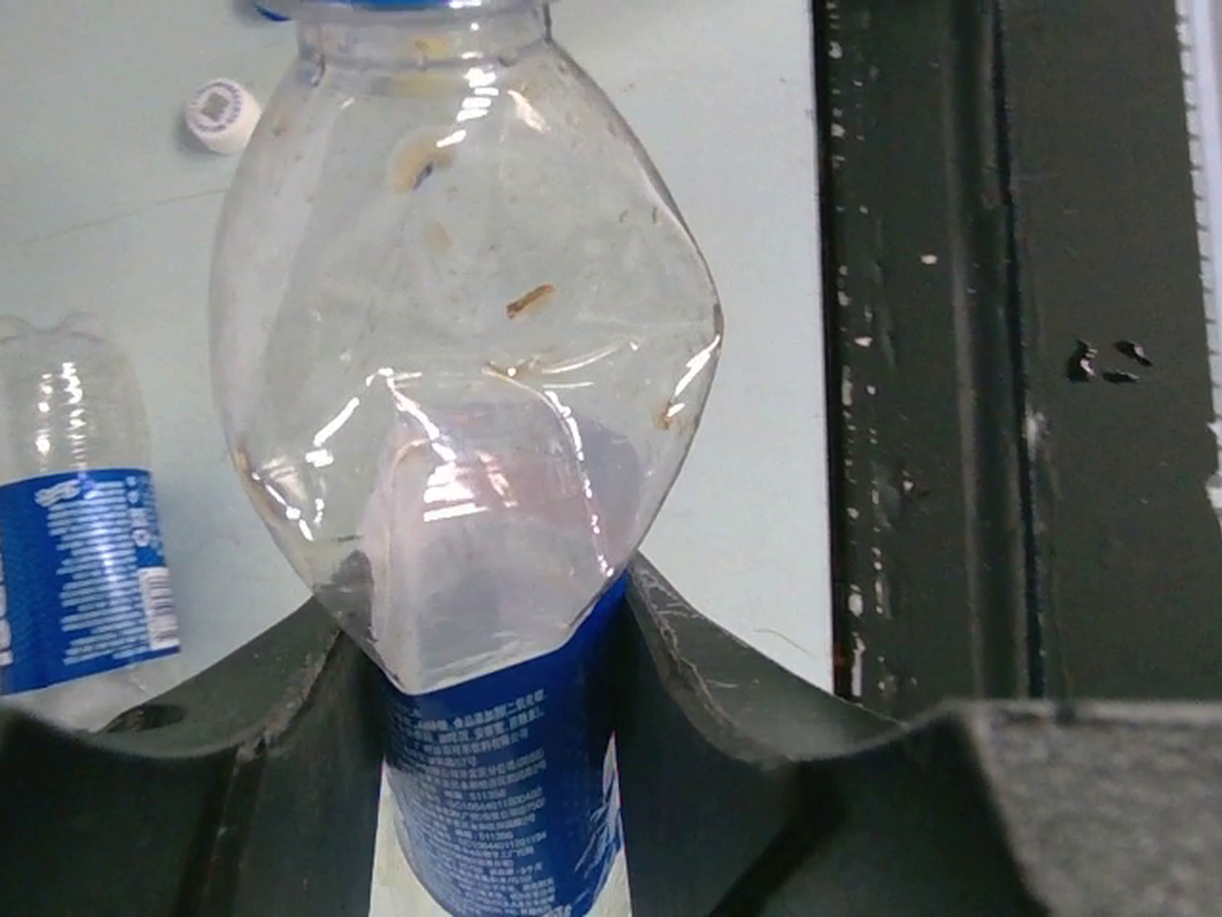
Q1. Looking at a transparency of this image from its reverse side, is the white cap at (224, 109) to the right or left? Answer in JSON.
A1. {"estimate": "right"}

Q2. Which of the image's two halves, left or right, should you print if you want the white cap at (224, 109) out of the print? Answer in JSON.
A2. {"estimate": "right"}

